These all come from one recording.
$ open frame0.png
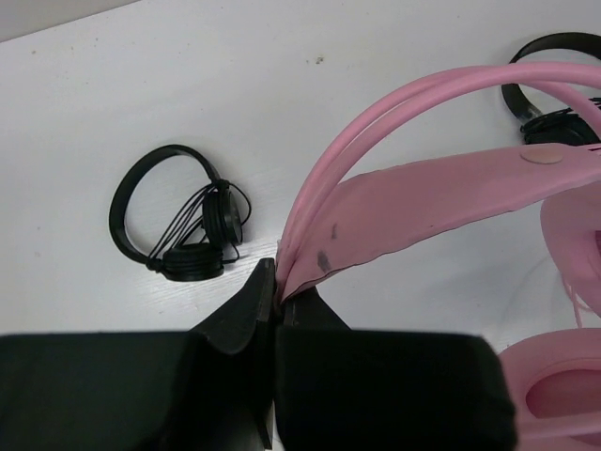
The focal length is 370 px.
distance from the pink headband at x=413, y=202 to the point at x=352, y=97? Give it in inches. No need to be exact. It's about 15 in.
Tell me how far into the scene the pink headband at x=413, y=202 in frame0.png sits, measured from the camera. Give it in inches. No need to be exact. It's roughly 5 in from the lens.
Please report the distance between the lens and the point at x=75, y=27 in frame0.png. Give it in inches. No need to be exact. 19 in, roughly.
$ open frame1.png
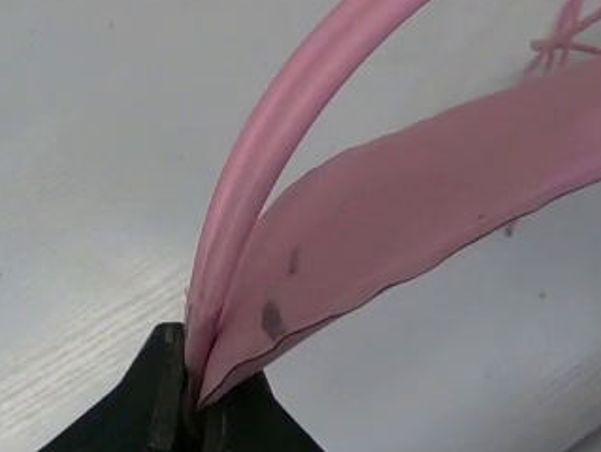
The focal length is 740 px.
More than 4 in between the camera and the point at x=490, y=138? yes
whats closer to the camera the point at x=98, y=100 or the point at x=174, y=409 Closer: the point at x=174, y=409
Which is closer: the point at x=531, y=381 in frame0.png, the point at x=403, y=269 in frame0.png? The nearer one is the point at x=531, y=381 in frame0.png.
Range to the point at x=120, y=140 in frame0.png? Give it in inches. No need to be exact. 19 in from the camera.
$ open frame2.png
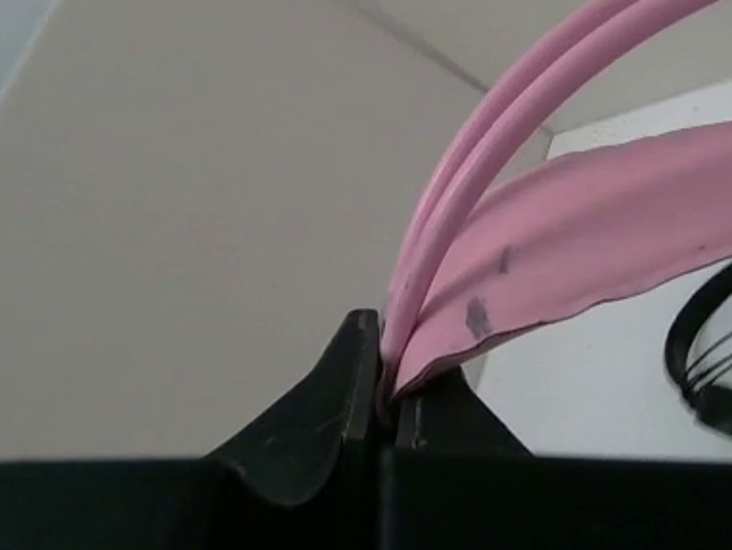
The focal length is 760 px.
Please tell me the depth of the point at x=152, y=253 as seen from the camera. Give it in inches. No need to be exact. I'd say 27 in.
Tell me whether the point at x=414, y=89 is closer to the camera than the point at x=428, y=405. no
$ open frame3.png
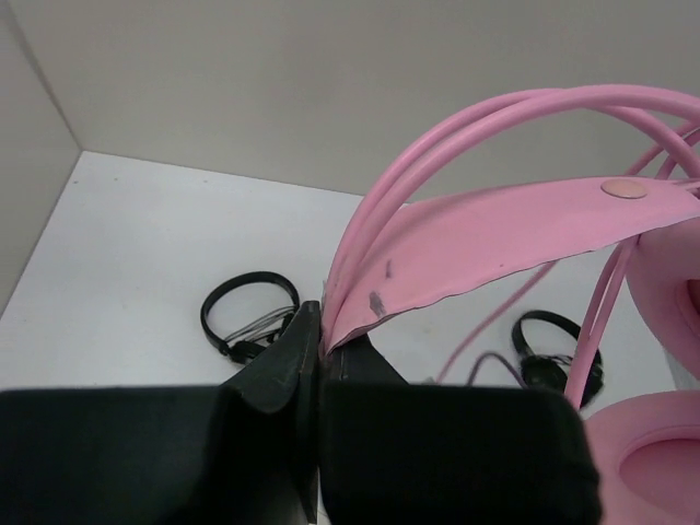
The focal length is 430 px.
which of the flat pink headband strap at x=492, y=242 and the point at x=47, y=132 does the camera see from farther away The farther one is the point at x=47, y=132.
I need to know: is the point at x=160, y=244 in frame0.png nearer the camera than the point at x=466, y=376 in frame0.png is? no
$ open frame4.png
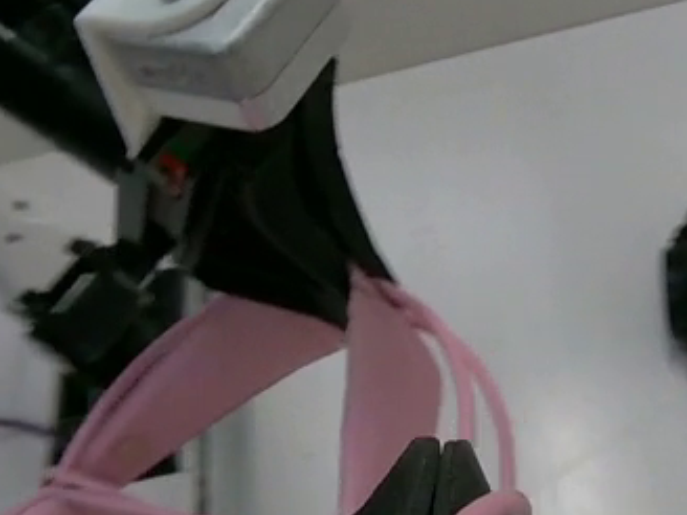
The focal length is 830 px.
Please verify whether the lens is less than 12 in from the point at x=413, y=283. no
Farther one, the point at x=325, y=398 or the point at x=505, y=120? The point at x=505, y=120.
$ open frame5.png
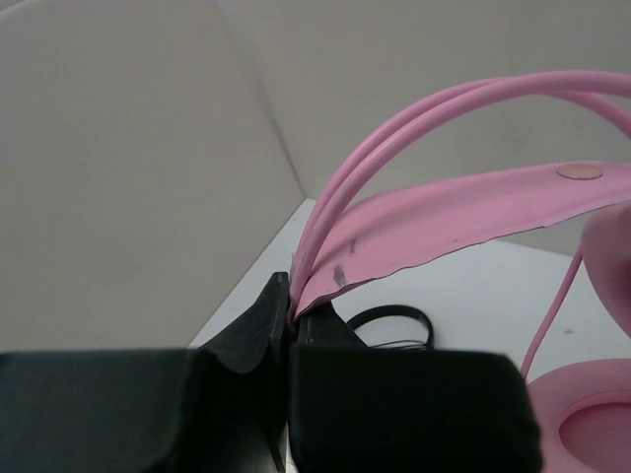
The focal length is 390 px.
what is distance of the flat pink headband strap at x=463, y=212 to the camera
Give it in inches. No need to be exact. 4 in from the camera.
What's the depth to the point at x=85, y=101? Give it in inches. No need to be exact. It's 20 in away.
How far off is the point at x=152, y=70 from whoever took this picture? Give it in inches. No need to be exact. Around 23 in.
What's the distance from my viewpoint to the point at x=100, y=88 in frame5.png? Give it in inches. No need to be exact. The camera is 20 in from the point at x=100, y=88 in frame5.png.
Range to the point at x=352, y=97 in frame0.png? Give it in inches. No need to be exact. I'd estimate 18 in.
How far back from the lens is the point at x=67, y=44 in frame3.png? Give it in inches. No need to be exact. It's 23 in away.
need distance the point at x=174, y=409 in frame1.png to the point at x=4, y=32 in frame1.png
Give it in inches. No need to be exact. roughly 15 in
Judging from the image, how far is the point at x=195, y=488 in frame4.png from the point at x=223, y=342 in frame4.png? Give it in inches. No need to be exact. Best guess: 13 in.
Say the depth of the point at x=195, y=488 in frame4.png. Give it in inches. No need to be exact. I'd say 25 in.
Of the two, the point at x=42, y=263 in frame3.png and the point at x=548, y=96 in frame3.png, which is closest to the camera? The point at x=548, y=96 in frame3.png, by the look of it.
